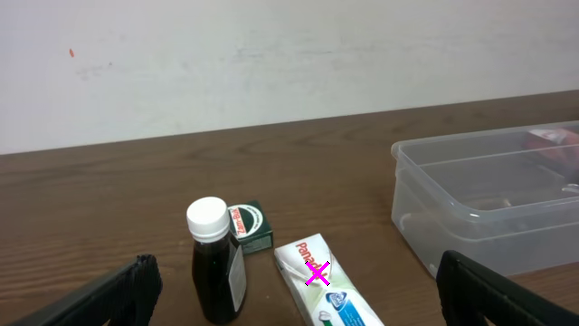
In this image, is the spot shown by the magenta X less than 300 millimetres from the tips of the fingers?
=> Yes.
